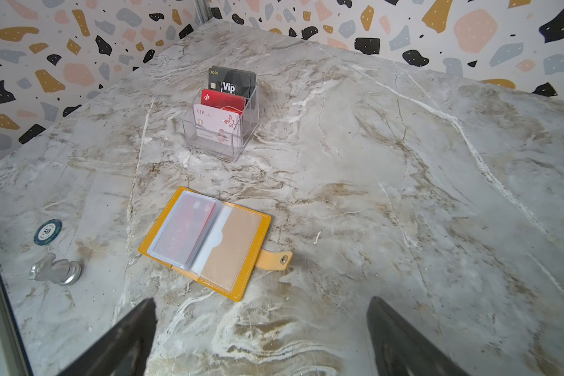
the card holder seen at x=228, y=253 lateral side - left
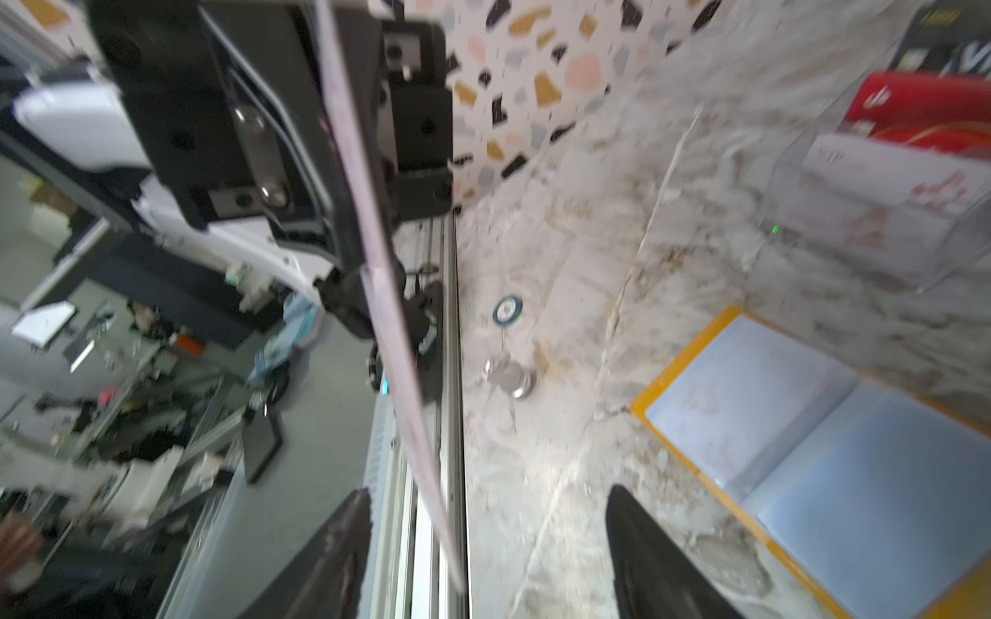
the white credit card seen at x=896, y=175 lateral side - right
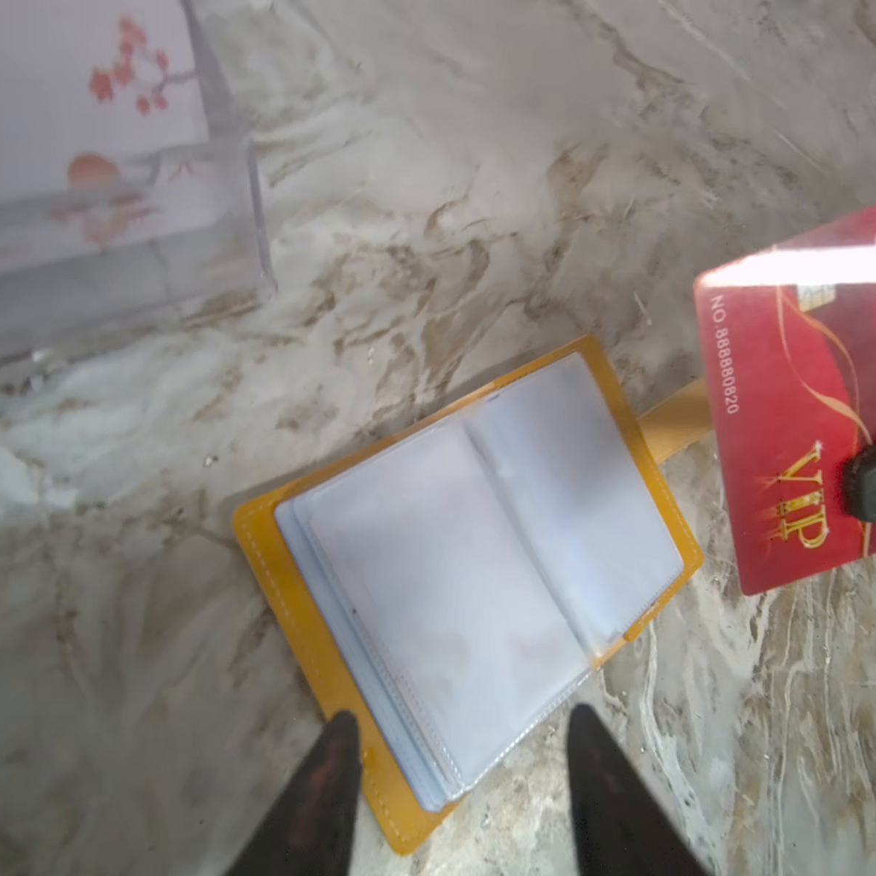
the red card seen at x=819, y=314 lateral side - right
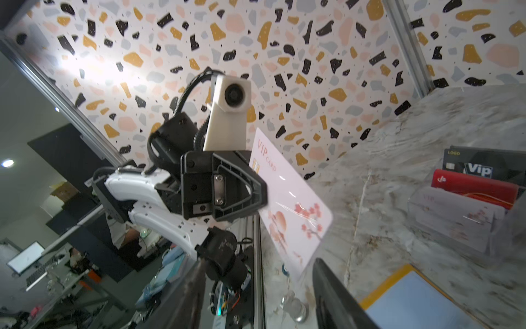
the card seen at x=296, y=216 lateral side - right
